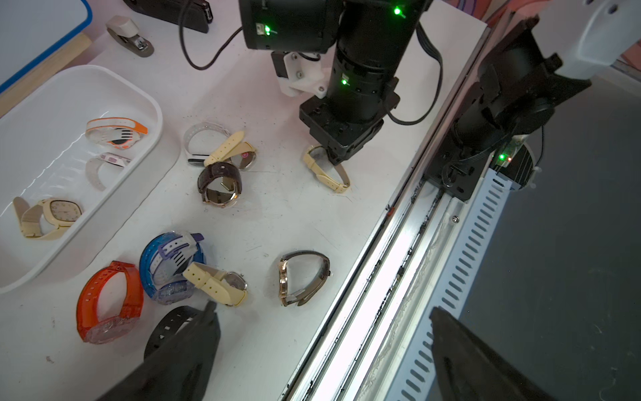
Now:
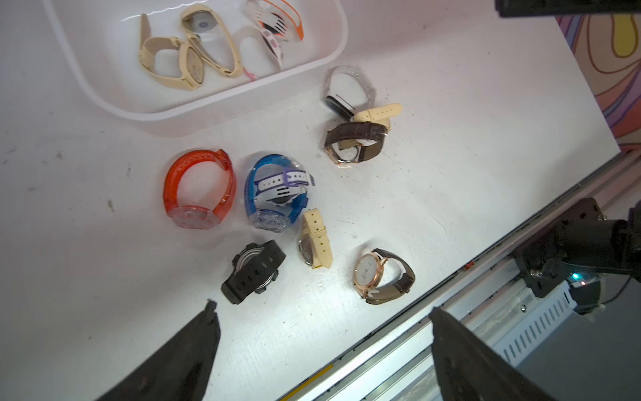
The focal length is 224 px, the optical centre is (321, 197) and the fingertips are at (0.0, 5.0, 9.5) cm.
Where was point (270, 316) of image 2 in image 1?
[220, 368]
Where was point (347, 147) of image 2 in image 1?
[221, 189]
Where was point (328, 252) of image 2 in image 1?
[220, 290]
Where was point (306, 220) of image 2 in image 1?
[187, 277]
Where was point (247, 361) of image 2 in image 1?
out of view
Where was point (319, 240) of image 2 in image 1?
[206, 286]
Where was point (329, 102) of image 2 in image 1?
[192, 163]
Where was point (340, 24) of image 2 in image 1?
[154, 107]
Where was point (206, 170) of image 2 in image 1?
[117, 282]
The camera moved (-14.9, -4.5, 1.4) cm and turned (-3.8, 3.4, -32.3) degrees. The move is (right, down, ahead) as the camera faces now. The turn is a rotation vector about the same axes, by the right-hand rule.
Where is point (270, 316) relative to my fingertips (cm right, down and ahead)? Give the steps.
Same point in image 1: (220, 368)
Lens distortion: small
Without the rotation = (220, 368) rotated by (3.8, -3.4, 32.3) degrees = (135, 270)
Parallax in x = 135 − 270 = -135 px
Pixels from centre = 135 − 321 = -186 px
Depth = (focal length × move right − pixels from centre × move ahead) ÷ parallax = (224 × (-14.9) − (-186) × 1.4) ÷ (-135) = (-3337.6 − (-260.4)) ÷ (-135) = -3077.2 ÷ (-135) = 22.8 cm
Right of the camera ≈ -5.2 cm
Down from the camera ≈ 11.4 cm
Offset = (right, down, depth) − fingertips = (-5.2, 11.4, 22.8) − (0.0, 5.0, 9.5) = (-5.2, 6.4, 13.3) cm
Would closing now pinch that exact spot? no
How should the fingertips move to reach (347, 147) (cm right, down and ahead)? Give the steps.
Same point in image 1: (221, 189)
Lens distortion: small
Without the rotation = (221, 189) rotated by (3.8, -3.4, 32.3) degrees = (229, 116)
Parallax in x = 229 − 347 = -118 px
Pixels from centre = 229 − 321 = -92 px
Depth = (focal length × move right − pixels from centre × move ahead) ÷ parallax = (224 × (-14.9) − (-92) × 1.4) ÷ (-118) = (-3337.6 − (-128.8)) ÷ (-118) = -3208.8 ÷ (-118) = 27.2 cm
Right of the camera ≈ 3.2 cm
Down from the camera ≈ -5.6 cm
Offset = (right, down, depth) − fingertips = (3.2, -5.6, 27.2) − (0.0, 5.0, 9.5) = (3.2, -10.6, 17.7) cm
Would closing now pinch that exact spot? no
